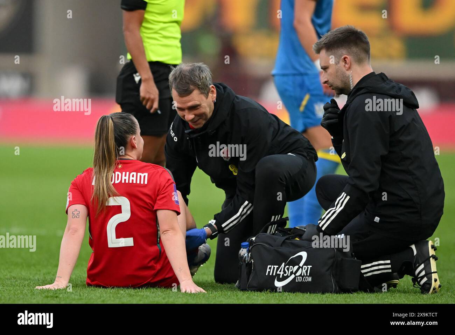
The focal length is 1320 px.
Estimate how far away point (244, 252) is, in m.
7.76
